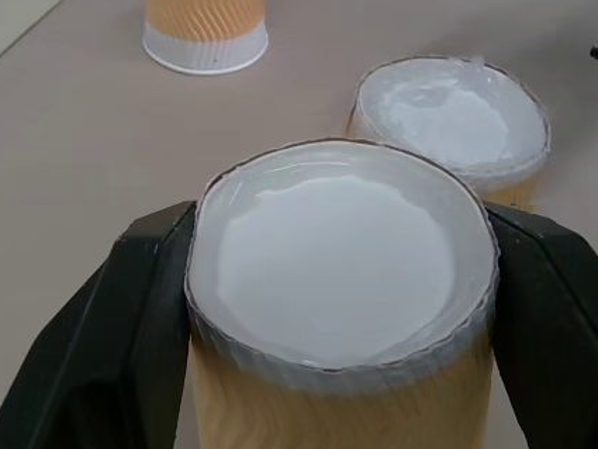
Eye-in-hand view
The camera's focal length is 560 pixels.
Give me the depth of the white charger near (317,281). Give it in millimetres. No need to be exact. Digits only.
Not found
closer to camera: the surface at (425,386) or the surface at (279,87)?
surface at (425,386)
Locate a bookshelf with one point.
Not in view
